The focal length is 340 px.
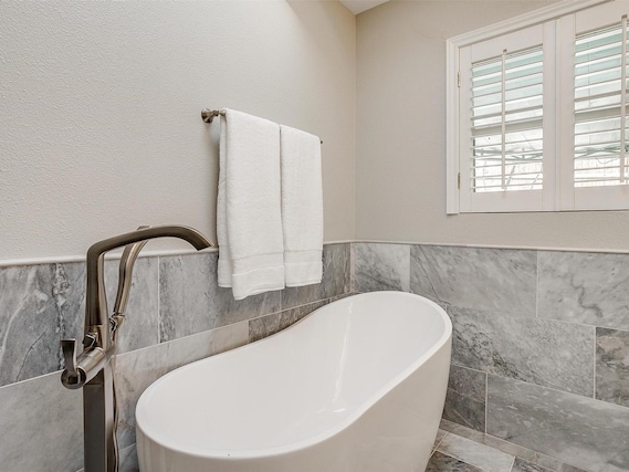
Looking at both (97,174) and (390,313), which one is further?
(390,313)

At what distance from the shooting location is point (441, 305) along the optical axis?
1.88m

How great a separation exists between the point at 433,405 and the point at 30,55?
5.31 ft

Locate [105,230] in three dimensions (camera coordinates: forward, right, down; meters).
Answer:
(1.05, -0.65, -0.02)

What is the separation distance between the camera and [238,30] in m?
1.47

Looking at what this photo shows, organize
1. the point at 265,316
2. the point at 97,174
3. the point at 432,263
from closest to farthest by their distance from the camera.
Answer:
the point at 97,174 → the point at 265,316 → the point at 432,263

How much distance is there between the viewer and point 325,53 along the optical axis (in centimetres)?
199

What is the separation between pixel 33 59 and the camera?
893 mm

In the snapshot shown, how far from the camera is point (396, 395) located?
3.28 ft

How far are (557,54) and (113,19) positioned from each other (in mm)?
1813

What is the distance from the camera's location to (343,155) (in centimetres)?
216

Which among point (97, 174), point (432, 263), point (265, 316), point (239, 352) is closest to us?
point (97, 174)

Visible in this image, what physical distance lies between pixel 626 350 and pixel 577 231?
509mm

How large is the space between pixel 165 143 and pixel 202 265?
1.55 feet

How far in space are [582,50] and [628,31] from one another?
15 centimetres

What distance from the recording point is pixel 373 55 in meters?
2.16

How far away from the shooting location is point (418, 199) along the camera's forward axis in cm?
198

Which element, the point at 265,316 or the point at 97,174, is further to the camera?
the point at 265,316

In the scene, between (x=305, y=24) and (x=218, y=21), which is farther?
(x=305, y=24)

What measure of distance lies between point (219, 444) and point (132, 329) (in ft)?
1.61

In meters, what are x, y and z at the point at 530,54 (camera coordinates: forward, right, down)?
(1.66, 1.03, -0.87)

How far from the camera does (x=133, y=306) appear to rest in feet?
3.62

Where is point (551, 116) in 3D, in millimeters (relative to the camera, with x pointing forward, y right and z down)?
(1596, 1082, -547)
